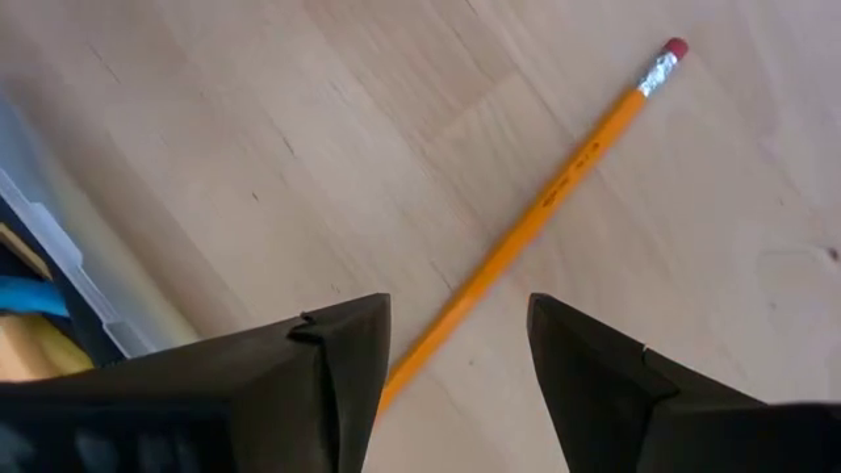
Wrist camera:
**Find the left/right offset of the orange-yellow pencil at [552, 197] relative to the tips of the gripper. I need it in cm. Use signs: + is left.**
-3.5

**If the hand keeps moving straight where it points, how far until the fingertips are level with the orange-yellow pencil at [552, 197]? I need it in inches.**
1.9

